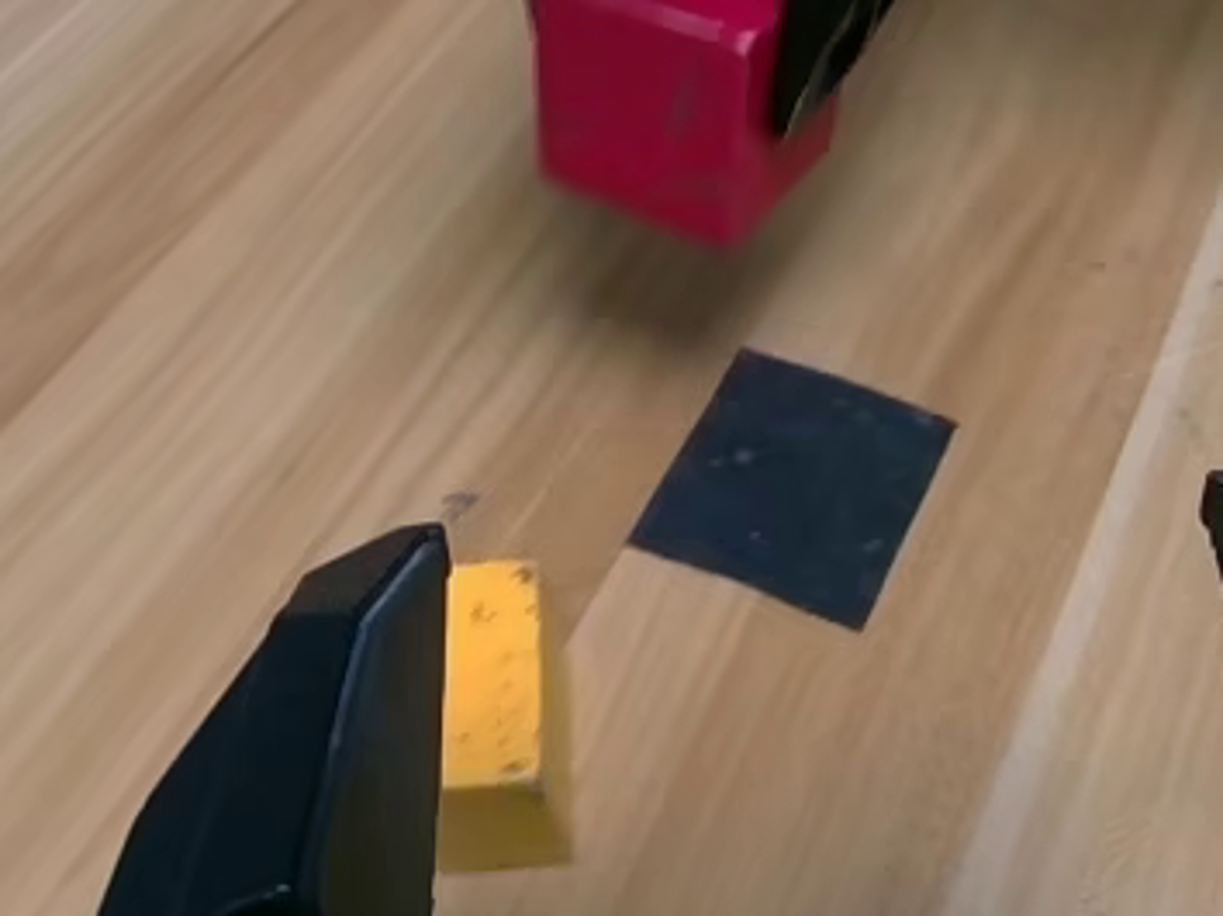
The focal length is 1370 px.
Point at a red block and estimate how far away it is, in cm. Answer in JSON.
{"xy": [658, 8], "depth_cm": 22.6}
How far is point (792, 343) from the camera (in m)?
0.297
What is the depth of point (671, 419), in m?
0.286
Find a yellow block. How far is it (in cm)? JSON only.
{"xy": [506, 776], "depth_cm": 20.6}
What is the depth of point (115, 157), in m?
0.341
